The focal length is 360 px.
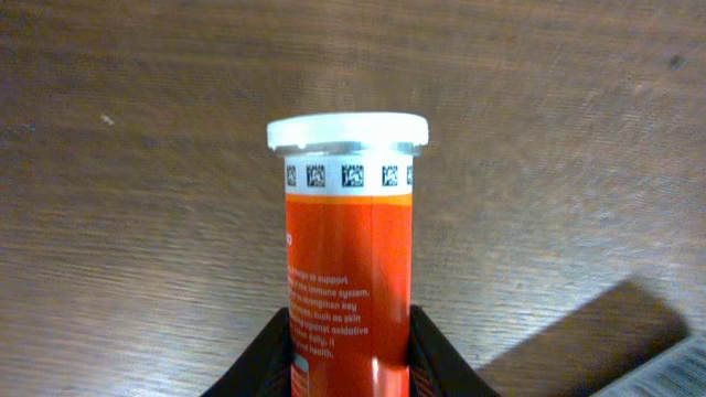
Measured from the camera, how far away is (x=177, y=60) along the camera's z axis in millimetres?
121

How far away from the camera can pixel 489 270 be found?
0.413 feet

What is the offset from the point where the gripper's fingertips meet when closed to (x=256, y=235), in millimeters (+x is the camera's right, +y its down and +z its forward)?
(-33, -21, 30)

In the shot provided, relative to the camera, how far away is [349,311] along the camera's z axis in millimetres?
69

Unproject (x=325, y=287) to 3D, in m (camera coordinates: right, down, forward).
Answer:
(-0.006, 0.017, 0.070)

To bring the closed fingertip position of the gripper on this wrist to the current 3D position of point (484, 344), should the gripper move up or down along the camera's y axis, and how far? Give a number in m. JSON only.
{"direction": "down", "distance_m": 0.018}

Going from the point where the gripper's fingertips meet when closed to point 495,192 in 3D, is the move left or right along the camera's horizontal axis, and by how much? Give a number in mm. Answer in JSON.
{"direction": "right", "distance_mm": 50}

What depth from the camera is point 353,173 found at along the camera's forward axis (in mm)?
68

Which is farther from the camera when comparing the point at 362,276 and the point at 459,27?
the point at 459,27

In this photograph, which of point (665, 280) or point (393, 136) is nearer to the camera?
point (393, 136)

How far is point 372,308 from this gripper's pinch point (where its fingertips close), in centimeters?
2.8

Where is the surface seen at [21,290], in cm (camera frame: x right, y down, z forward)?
(-11.9, 3.3, 12.7)

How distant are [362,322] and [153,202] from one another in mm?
93

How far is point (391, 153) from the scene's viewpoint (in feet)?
0.230

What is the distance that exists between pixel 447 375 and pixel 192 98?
4.47 inches

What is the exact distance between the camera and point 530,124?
0.122 metres

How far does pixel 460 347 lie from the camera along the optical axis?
0.419 feet

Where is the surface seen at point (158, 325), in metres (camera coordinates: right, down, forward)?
(-0.070, 0.045, 0.127)

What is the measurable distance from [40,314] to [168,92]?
0.304 feet

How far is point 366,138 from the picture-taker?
67 mm

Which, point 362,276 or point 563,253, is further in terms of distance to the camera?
point 563,253

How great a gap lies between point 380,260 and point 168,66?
0.102 meters

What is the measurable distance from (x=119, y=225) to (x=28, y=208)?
33 millimetres

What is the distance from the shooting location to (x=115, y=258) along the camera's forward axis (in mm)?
126

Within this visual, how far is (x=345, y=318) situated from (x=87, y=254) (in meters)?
0.109
